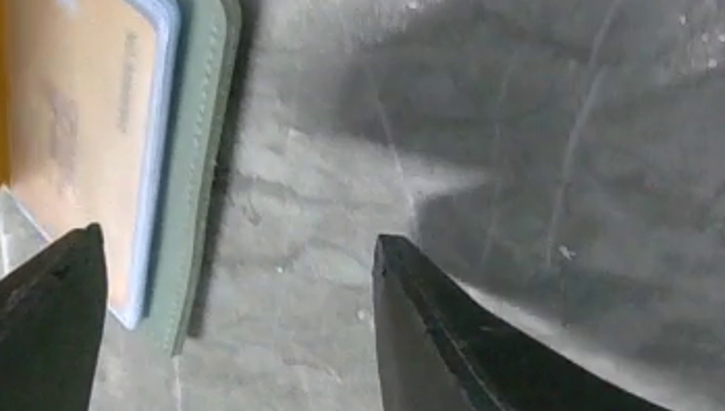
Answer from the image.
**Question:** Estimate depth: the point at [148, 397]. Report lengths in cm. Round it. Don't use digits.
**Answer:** Twenty-five centimetres.

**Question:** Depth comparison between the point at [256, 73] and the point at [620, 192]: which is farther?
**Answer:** The point at [256, 73].

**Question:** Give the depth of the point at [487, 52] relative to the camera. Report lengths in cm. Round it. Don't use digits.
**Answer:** Thirteen centimetres.

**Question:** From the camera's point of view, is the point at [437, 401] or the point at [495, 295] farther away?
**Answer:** The point at [495, 295].

